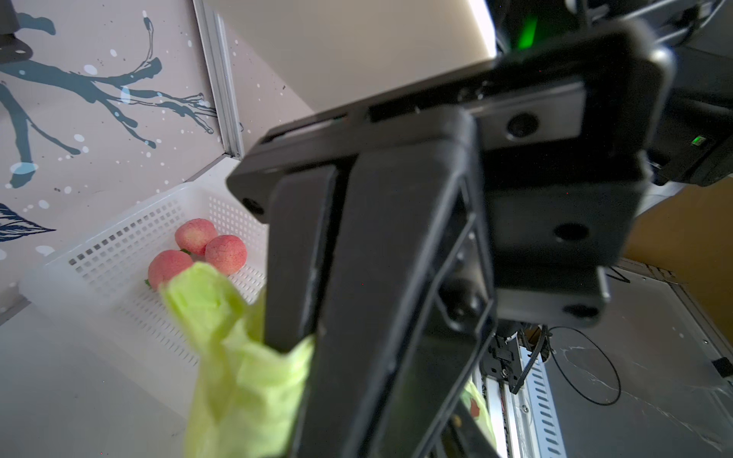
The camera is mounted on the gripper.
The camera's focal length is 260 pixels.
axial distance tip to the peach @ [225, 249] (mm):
317
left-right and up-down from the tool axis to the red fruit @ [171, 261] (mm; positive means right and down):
(-307, 147)
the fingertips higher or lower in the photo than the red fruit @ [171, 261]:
lower
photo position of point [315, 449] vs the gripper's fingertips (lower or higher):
lower
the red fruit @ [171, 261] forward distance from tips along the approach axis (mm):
278
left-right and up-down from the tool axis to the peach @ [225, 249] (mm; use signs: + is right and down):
(-241, 149)
